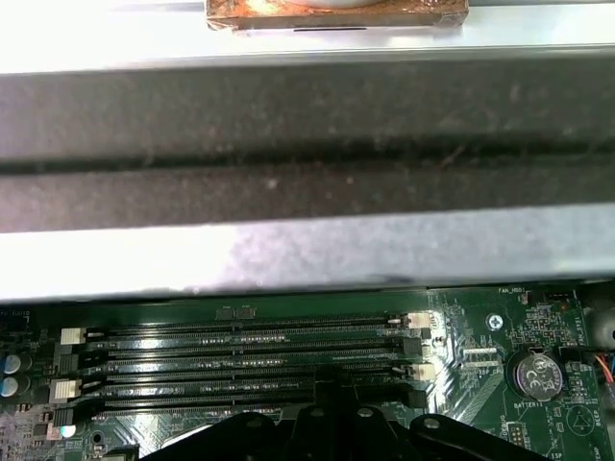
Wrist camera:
> Check which of the point at column 134, row 213 and the point at column 234, row 336 is farther from the camera.
point at column 234, row 336
> What's the distance from my viewpoint to the point at column 77, row 45 (metres)? Digits only.
0.227
> Less than 0.34m between the lens and the point at column 405, row 40? (Y/N)
Y.
> The point at column 520, row 328 is how far from the camera (metres)? Digits only.
0.175
